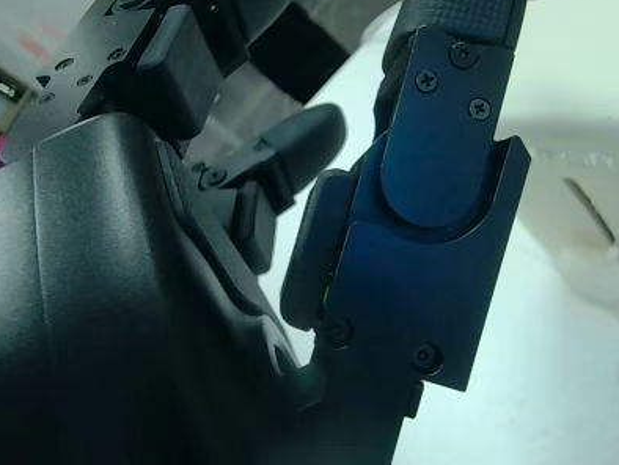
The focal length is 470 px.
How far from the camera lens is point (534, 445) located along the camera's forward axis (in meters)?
0.242

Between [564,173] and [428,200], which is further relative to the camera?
[564,173]

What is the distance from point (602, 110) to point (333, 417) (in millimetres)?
107

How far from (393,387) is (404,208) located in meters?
0.029

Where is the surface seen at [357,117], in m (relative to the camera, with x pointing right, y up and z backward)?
(0.054, 0.131, -0.531)

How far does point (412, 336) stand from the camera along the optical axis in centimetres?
7.4

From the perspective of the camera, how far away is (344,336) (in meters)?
0.075

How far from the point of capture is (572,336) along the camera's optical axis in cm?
25.5

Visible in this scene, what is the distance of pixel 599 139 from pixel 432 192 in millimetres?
80

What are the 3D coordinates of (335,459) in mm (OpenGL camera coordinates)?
(4, -35, -72)

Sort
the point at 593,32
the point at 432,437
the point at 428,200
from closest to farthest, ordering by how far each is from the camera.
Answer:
1. the point at 428,200
2. the point at 593,32
3. the point at 432,437

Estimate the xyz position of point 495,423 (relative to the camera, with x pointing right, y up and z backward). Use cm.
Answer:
(10.5, -10.7, -26.2)

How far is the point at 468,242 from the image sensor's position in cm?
7.6

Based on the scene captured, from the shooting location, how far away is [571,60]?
0.137 metres

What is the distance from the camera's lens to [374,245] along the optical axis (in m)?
0.075

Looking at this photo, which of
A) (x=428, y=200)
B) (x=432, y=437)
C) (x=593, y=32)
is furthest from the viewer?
(x=432, y=437)

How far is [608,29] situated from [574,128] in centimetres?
3.1

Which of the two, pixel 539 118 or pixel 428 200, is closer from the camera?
pixel 428 200

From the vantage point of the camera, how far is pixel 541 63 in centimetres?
14.5

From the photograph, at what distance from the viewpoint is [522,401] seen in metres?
0.257

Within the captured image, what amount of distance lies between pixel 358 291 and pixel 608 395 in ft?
0.721

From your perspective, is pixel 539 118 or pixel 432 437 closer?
pixel 539 118

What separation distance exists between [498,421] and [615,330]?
7.8 cm
